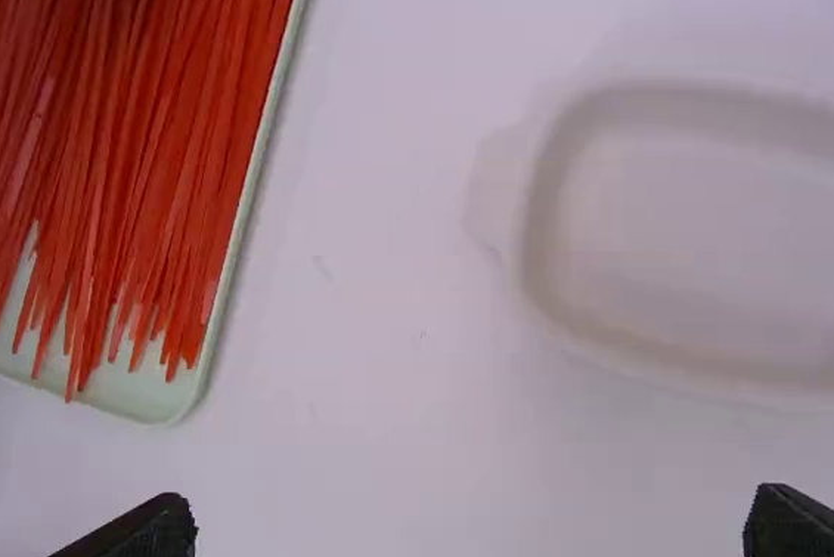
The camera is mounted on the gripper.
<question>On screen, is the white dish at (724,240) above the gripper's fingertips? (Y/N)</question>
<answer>Y.</answer>
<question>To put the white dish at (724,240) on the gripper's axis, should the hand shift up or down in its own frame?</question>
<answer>Down.</answer>
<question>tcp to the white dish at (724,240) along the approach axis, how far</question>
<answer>21.5 cm forward.</answer>
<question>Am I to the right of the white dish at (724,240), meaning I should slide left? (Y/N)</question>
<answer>N</answer>
